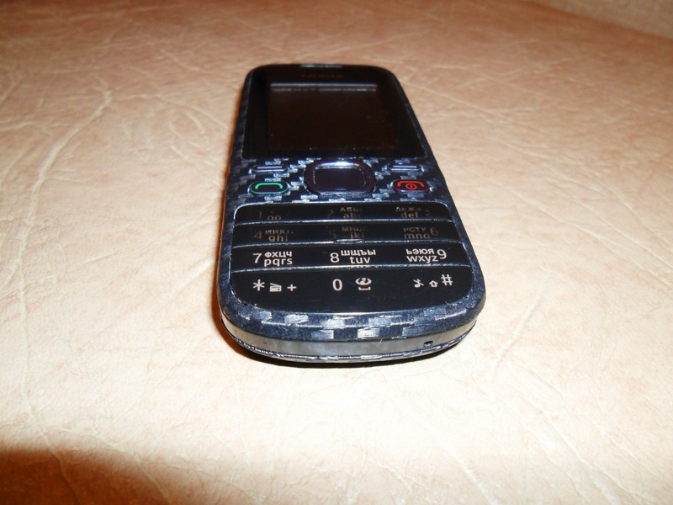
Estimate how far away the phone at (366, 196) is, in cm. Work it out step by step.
Opposite edges: (349, 64), (349, 362)
Physical size across the view ≈ 7.0 cm
Apparent size = 362 - 64 = 298 px
Focal length ≈ 530 px
Depth = focal length * physical size / apparent size = 530 * 7.0 / 298 = 12.4 cm
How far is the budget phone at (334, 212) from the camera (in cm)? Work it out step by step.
Opposite edges: (351, 65), (351, 362)
Physical size across the view ≈ 7.0 cm
Apparent size = 362 - 65 = 297 px
Depth = focal length * physical size / apparent size = 530 * 7.0 / 297 = 12.5 cm
